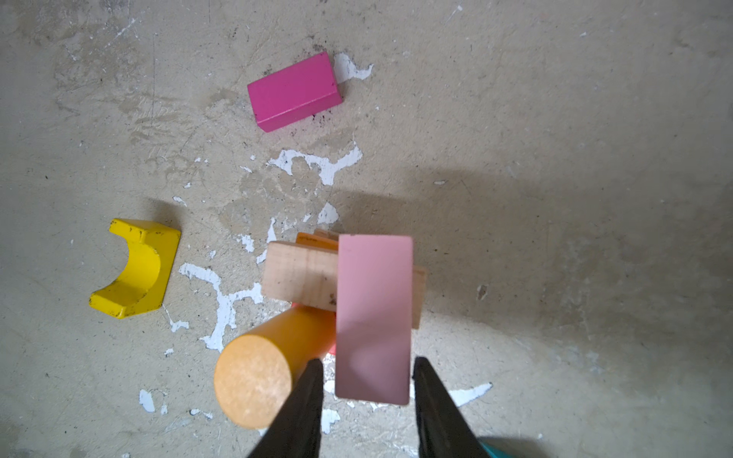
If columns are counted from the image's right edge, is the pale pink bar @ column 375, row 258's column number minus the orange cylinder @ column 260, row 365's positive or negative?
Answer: negative
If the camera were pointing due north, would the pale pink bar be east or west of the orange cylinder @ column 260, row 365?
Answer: east
